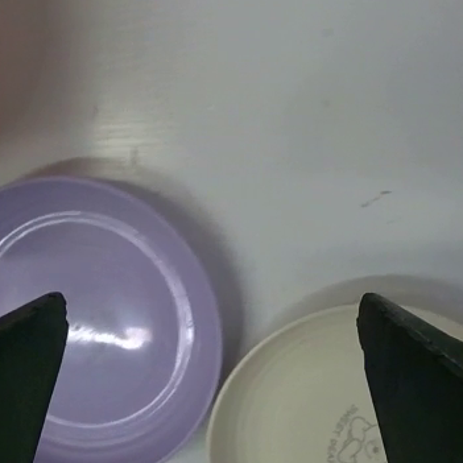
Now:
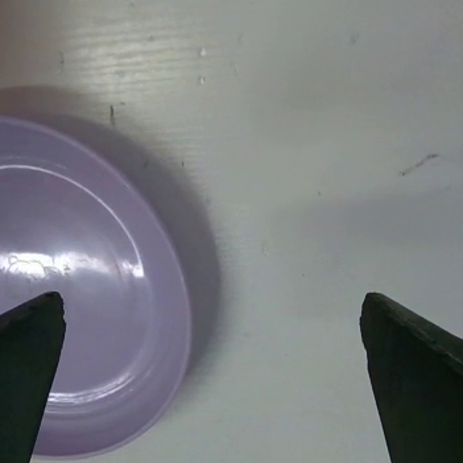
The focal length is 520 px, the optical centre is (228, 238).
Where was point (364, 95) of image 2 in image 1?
[330, 143]
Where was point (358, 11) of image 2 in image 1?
[324, 82]
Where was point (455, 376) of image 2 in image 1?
on the gripper
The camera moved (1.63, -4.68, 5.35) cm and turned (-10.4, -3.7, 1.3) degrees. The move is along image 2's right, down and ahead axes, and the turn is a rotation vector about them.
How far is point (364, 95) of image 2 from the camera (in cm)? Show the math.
Match in image 1: (330, 143)
Lens distortion: small
Without the rotation = (330, 143) rotated by (10.4, 3.7, -1.3) degrees = (368, 36)
Parallax in y = 36 − 95 = -59 px
Pixels from centre = 36 − 238 = -202 px
Depth = (focal length × move down − pixels from centre × move ahead) / parallax = (520 × (-4.68) − (-202) × 5.35) / (-59) = (-2433.6 − (-1080.7)) / (-59) = -1352.9 / (-59) = 22.9 cm
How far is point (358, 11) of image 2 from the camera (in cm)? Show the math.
Match in image 1: (324, 82)
Lens distortion: small
Without the rotation = (324, 82) rotated by (10.4, 3.7, -1.3) degrees = (363, -34)
Parallax in y = -34 − 11 = -45 px
Pixels from centre = -34 − 238 = -272 px
Depth = (focal length × move down − pixels from centre × move ahead) / parallax = (520 × (-4.68) − (-272) × 5.35) / (-45) = (-2433.6 − (-1455.2)) / (-45) = -978.4 / (-45) = 21.7 cm
